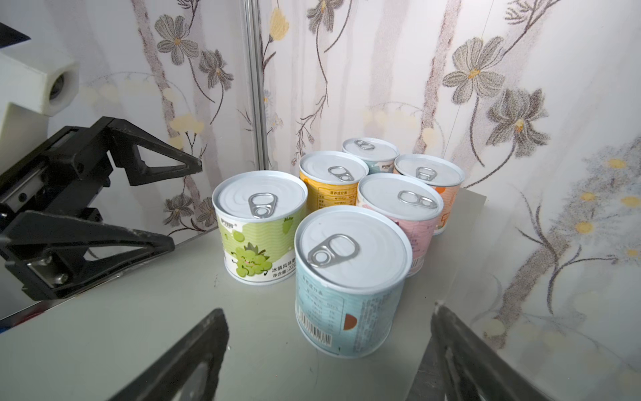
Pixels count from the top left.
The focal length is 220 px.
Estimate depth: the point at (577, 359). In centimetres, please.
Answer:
41.7 cm
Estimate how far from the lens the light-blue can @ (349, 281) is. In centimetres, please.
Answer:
12.3 cm
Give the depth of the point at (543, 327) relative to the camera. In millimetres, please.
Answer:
440 mm
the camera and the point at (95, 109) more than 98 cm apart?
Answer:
Nope
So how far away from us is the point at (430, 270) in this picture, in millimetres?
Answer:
214 mm
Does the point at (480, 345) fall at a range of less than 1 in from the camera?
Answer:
Nope
